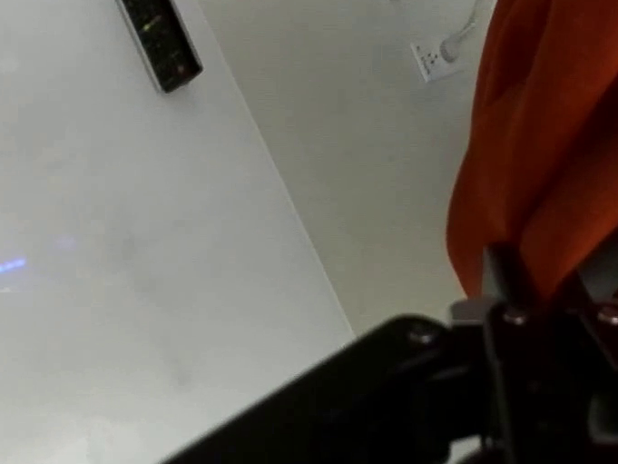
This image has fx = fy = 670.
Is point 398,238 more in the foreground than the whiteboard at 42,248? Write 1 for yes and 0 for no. 0
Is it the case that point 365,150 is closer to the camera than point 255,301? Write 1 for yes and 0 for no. 0
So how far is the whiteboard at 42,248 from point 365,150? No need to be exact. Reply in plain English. The whiteboard at 42,248 and point 365,150 are 49 centimeters apart.
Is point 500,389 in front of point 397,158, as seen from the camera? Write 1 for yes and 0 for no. 1
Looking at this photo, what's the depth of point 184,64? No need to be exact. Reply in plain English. The estimated depth of point 184,64 from the camera is 80 centimeters.
